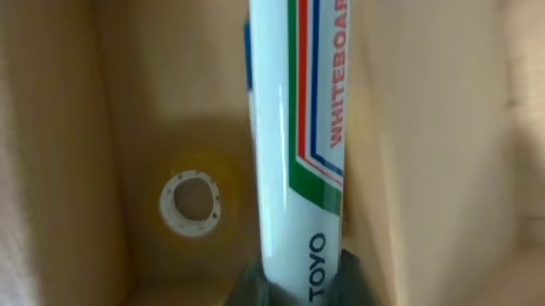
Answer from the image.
Question: Suppose a toy car drives from the box near (x=477, y=228) straight to the photo's left side. Does it have to cross the middle of the photo?
Answer: yes

Question: Would turning the camera to the right make the box near (x=477, y=228) drift toward the edge of the frame?
Answer: no

